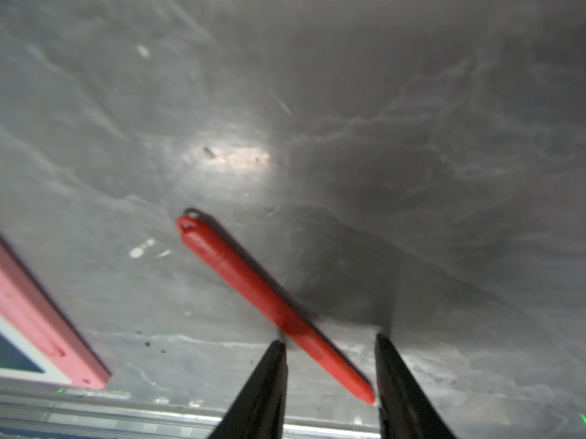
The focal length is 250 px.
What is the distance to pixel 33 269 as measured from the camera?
0.309 feet

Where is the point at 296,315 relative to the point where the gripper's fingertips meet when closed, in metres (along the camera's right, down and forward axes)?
(-0.008, -0.018, -0.009)

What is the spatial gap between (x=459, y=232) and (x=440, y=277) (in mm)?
16

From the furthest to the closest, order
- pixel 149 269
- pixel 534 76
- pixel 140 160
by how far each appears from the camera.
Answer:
1. pixel 149 269
2. pixel 140 160
3. pixel 534 76

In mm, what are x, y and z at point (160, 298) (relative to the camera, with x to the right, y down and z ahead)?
(-47, 26, 94)

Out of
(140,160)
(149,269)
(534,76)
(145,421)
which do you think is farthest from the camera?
(145,421)

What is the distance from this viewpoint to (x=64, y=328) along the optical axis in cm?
11.1

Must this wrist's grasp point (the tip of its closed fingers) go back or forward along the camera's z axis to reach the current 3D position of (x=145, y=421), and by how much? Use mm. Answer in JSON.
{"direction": "forward", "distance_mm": 73}

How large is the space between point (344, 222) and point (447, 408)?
11.9 cm

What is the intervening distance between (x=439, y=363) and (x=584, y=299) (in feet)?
0.169

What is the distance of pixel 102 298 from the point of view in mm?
99

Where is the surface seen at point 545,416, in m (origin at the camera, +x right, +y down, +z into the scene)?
(0.123, 0.090, 0.109)

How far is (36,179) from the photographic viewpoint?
2.80 inches

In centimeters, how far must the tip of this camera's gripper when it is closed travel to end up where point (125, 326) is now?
7.9

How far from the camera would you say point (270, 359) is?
3.40 inches

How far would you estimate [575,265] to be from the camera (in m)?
0.060

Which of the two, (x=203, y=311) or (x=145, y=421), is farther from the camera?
(x=145, y=421)

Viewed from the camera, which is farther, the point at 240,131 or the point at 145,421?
the point at 145,421

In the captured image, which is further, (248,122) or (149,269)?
(149,269)

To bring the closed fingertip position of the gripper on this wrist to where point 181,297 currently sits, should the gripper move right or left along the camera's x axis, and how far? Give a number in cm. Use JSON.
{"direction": "left", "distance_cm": 4.9}

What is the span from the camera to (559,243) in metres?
0.057

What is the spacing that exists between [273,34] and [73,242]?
0.084 m

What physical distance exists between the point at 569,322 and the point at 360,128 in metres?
0.093

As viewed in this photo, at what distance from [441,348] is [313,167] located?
83 millimetres

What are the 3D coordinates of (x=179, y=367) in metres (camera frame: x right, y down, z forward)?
(-0.054, 0.066, 0.125)

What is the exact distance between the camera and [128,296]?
0.096 meters

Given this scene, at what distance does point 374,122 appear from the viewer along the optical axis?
0.049 meters
